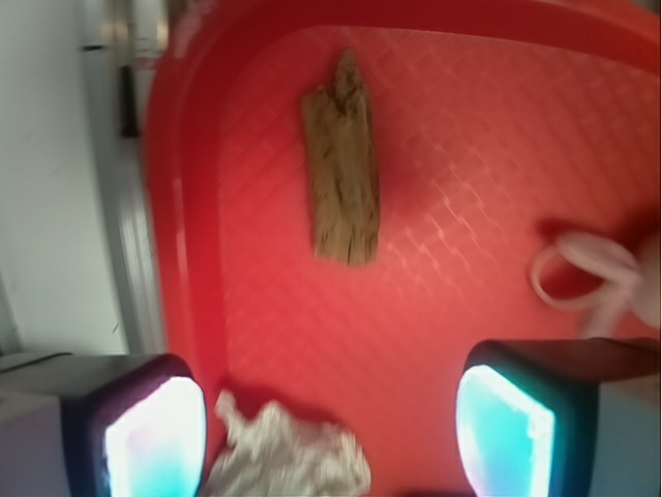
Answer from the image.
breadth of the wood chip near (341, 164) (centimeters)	2.3
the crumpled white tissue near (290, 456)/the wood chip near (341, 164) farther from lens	crumpled white tissue
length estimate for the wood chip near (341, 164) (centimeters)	6.5
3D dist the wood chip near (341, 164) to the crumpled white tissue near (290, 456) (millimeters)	120
